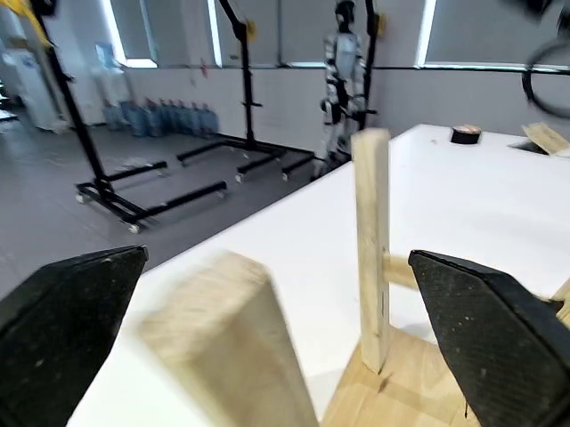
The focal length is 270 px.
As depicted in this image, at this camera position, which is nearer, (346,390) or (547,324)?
(547,324)

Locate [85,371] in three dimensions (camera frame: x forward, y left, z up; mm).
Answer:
(67, 49, -34)

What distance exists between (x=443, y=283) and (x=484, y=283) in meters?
0.02

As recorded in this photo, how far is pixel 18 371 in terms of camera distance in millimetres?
47

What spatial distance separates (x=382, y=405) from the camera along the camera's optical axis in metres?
0.25

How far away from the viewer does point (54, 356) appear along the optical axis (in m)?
0.06

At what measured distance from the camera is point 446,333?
0.08 meters

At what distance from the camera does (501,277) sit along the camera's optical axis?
2.56 inches

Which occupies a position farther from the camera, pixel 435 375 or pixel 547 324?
pixel 435 375

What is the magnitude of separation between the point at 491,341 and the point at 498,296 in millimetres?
11

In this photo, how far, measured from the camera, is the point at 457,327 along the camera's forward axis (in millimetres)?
73

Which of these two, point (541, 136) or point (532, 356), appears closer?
point (532, 356)

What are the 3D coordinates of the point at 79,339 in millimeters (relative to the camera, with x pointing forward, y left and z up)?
(65, 50, -26)

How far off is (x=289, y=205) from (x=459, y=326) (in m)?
0.56

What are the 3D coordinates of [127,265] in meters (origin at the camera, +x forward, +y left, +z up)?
(0.088, 0.051, -0.011)

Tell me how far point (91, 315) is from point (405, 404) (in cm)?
27.4

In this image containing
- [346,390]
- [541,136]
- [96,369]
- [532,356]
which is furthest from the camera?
[541,136]

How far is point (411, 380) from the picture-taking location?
10.35 inches

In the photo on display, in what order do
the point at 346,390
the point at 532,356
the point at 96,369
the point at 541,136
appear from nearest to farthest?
1. the point at 532,356
2. the point at 96,369
3. the point at 346,390
4. the point at 541,136

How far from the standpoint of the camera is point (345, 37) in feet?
5.68

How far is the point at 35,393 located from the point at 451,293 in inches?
3.85

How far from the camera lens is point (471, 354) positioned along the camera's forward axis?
0.07 meters
